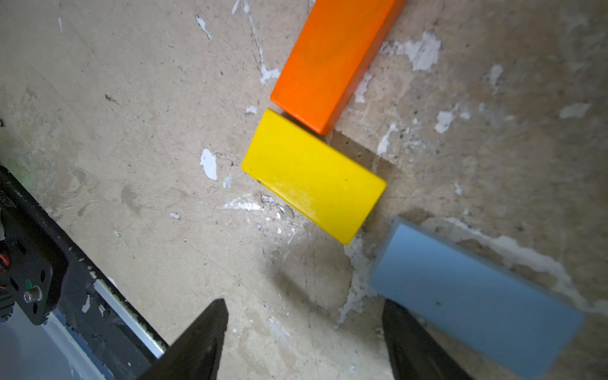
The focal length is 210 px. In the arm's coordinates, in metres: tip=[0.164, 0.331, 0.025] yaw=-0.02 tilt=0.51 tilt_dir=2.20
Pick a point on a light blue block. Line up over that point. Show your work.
Light blue block: pixel (473, 296)
Going straight down, the gripper lands at: (314, 290)
Offset right in the picture ≈ 0.064 m
Offset up in the picture ≈ 0.016 m (measured parallel to the ground, though from here the point appears below the landing spot)
Picture right, in the arm's axes = (cos(yaw), sin(yaw)) = (cos(-0.02), sin(-0.02)) = (1.000, -0.020)
Picture up, in the arm's axes = (-sin(yaw), cos(yaw)) = (0.020, 1.000)
Move = offset right · picture right + offset up · picture up = 0.064 · (1.000, -0.020) + 0.016 · (0.020, 1.000) = (0.064, 0.015) m
New position = tip + move = (0.164, 0.331) + (0.064, 0.015) = (0.228, 0.346) m
Distance to move = √(0.064² + 0.015²) = 0.066 m
Lined up before the move (within 0.02 m)? 0.066 ≥ 0.02, so no
